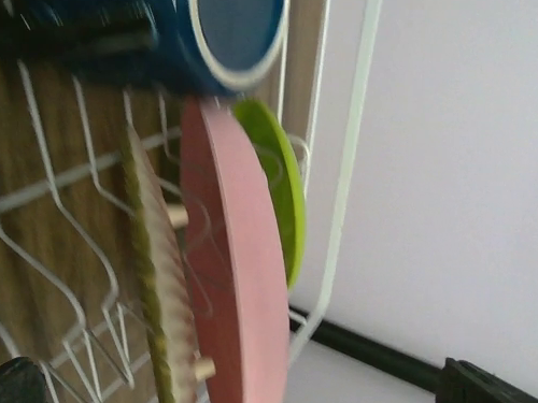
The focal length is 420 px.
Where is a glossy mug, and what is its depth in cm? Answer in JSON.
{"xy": [203, 34], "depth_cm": 15.4}
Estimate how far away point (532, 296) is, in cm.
49.0
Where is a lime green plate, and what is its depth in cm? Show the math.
Location: (258, 120)
Opposite edges: (252, 99), (302, 255)
Span in pixels = √((302 - 252)² + (255 - 99)²) = 164 px
Physical span ≈ 11.1 cm
Distance = focal length × physical span / span in pixels = 420 × 11.1 / 164 = 28.4 cm
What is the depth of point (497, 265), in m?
0.497
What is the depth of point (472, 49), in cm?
42.9
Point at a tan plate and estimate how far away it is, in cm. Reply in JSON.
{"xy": [167, 357], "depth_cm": 14.9}
